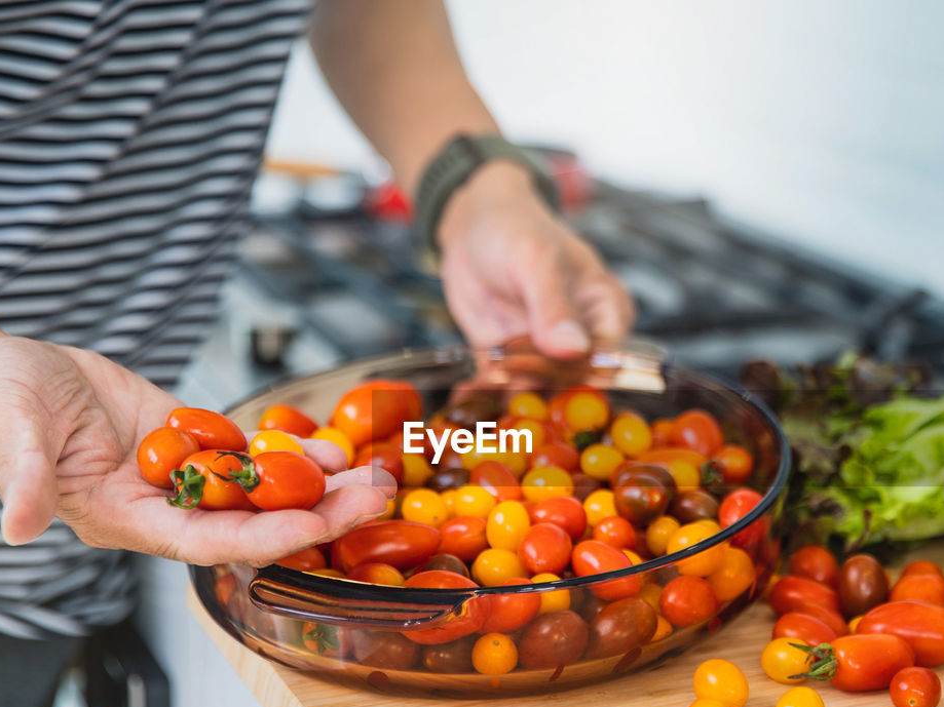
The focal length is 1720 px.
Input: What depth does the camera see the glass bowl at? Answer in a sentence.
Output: I'd estimate 708 millimeters.
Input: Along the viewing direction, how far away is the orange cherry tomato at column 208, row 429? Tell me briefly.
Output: Approximately 738 millimeters.
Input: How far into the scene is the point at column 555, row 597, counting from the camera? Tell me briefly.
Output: About 711 millimeters.
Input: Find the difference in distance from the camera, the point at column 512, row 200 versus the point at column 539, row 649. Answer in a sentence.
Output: Depth difference is 317 millimeters.
